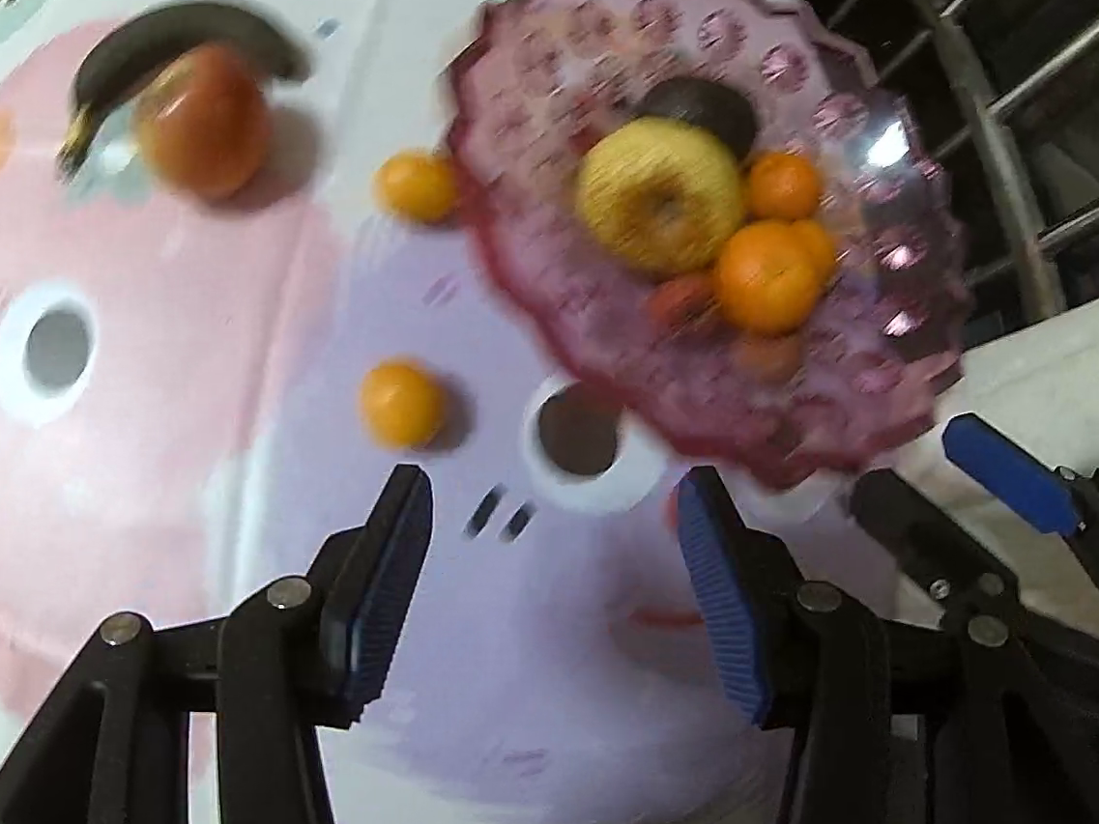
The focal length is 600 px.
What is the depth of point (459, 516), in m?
0.231
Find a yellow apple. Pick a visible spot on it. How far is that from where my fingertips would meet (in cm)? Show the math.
Where the fingertips would meet: at (545, 487), depth ~ 13.1 cm
Yellow apple: at (662, 194), depth ~ 22.8 cm
Forward = object depth - fingertip depth = 22.8 - 13.1 = 9.7 cm
Right of the fingertips ~ 4.6 cm
Down from the fingertips ~ -8.9 cm
Straight-line distance = sqrt(forward**2 + right**2 + down**2) = sqrt(9.7**2 + 4.6**2 + (-8.9)**2) = 13.9 cm
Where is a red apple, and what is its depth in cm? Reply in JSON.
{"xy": [208, 127], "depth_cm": 20.5}
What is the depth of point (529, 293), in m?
0.194
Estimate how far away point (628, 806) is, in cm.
20.4
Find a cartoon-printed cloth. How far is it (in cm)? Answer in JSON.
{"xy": [97, 498], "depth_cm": 19.2}
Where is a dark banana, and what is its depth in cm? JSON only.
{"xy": [180, 24], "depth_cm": 24.1}
